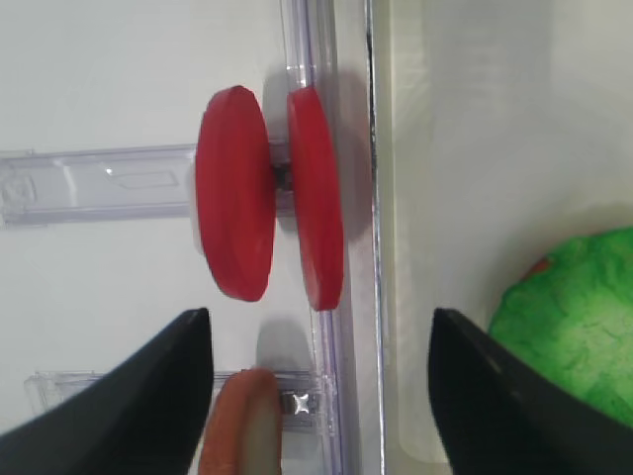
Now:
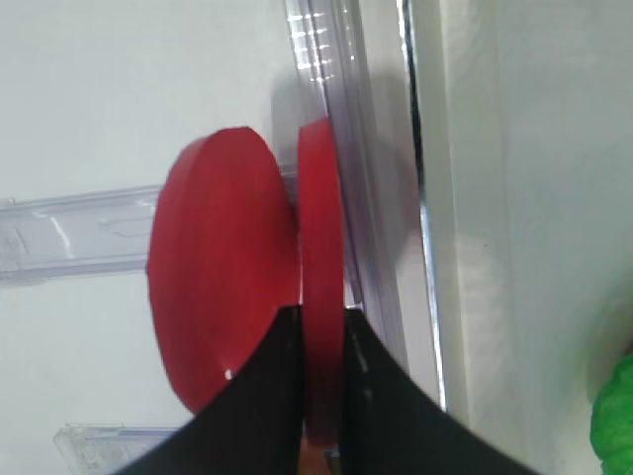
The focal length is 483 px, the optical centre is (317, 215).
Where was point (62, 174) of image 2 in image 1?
[82, 131]
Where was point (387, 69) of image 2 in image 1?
[352, 68]
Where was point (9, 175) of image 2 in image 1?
[33, 129]
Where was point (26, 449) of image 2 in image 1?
out of view
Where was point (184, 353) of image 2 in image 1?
[213, 218]
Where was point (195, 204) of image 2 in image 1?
[224, 124]
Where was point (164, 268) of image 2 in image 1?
[206, 157]
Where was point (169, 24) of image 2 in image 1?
[193, 19]
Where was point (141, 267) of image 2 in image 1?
[137, 216]
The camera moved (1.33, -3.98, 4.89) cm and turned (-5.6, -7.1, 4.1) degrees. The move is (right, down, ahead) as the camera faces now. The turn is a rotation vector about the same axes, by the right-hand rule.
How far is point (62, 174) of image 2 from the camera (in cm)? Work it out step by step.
Same point in image 1: (82, 131)
Lens distortion: small
Corrected for the turn = (82, 131) rotated by (5.6, 7.1, -4.1) degrees = (142, 102)
Shift in x = 142 - 62 = 80 px
Pixels from centre = 142 - 317 = -175 px
Depth = (focal length · move right - pixels from centre · move ahead) / shift = (483 · 1.33 - (-175) · 4.89) / 80 = (642.39 - (-855.75)) / 80 = 1498.14 / 80 = 18.7 cm
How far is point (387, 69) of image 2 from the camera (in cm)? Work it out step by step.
Same point in image 1: (352, 68)
Lens distortion: small
Corrected for the turn = (352, 68) rotated by (5.6, 7.1, -4.1) degrees = (402, 7)
Shift in y = 7 - 69 = -62 px
Pixels from centre = 7 - 215 = -208 px
Depth = (focal length · move down - pixels from centre · move ahead) / shift = (483 · (-3.98) - (-208) · 4.89) / (-62) = (-1922.34 - (-1017.12)) / (-62) = -905.22 / (-62) = 14.6 cm
